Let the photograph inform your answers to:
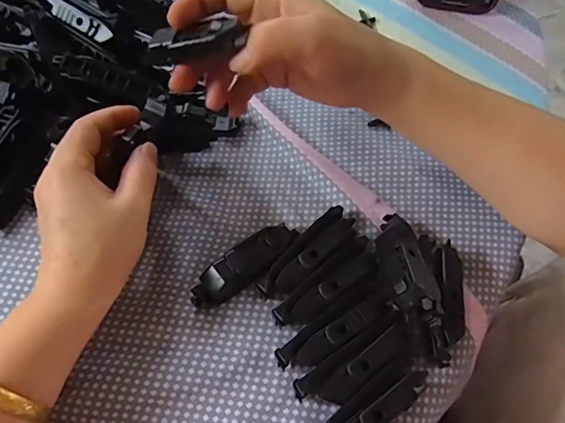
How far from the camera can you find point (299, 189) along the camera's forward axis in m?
0.316

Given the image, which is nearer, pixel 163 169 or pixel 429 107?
pixel 429 107

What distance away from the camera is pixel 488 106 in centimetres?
27.2

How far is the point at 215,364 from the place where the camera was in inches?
10.06

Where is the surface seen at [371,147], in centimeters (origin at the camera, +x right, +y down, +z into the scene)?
(6.8, -4.9, 33.2)

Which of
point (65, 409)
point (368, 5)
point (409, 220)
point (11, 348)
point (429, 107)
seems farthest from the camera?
point (368, 5)

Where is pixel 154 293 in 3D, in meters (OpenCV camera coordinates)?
(-0.082, 0.052, 0.274)

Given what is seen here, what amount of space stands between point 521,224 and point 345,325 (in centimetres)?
14.4

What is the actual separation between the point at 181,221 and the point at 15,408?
5.52 inches

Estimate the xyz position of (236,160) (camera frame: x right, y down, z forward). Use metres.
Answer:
(-0.035, -0.038, 0.325)

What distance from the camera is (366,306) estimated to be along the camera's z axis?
10.07 inches

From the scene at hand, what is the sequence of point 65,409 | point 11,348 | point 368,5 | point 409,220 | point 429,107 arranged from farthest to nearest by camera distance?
point 368,5
point 409,220
point 429,107
point 65,409
point 11,348

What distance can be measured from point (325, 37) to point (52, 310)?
200 mm

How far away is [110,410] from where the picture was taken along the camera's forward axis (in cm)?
24.2

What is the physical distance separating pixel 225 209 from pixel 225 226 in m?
0.014

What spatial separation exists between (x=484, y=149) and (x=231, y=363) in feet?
0.675

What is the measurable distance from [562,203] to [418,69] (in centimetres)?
12.3

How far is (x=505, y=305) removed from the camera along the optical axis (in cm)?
41.8

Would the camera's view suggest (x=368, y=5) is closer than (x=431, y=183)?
No

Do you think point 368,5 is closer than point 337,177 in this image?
No

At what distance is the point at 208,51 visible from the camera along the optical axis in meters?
0.237

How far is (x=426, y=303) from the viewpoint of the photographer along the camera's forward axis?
0.243 m

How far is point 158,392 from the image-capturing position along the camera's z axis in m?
0.246
